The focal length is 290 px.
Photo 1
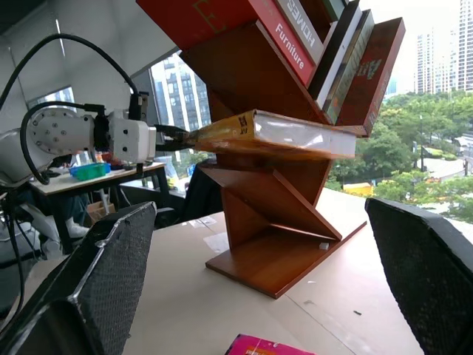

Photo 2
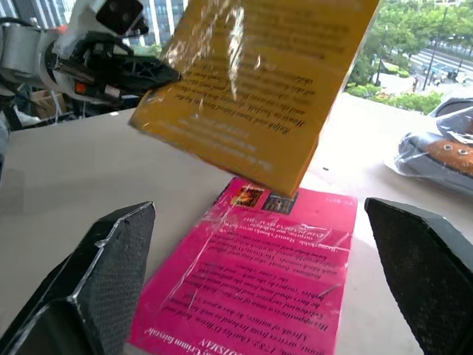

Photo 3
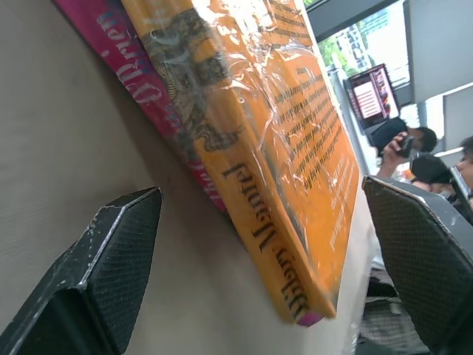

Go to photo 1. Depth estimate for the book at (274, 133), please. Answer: approx. 283 mm
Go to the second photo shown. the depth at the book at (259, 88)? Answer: approx. 219 mm
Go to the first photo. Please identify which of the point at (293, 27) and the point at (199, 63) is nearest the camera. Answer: the point at (293, 27)
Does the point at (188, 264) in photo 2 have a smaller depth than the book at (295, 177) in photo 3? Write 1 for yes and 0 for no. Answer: 0
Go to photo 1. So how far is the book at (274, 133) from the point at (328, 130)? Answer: approx. 93 mm
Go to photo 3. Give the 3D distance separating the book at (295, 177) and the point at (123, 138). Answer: approx. 65 mm
